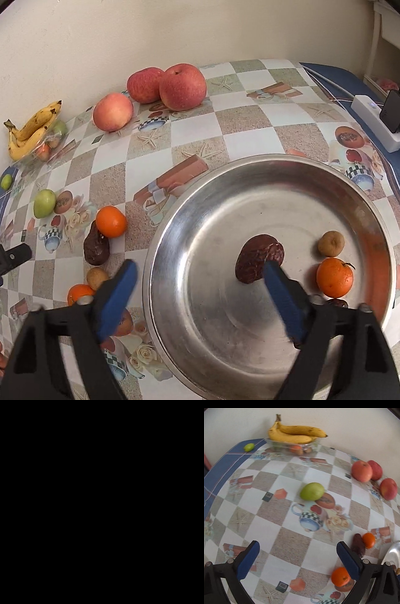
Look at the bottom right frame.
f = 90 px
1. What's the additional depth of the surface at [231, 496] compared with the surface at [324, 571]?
about 2.5 inches
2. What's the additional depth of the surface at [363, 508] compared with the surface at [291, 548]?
about 1.7 inches
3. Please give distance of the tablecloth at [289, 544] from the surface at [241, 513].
about 5.5 inches
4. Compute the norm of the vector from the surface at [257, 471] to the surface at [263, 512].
about 5.6 inches
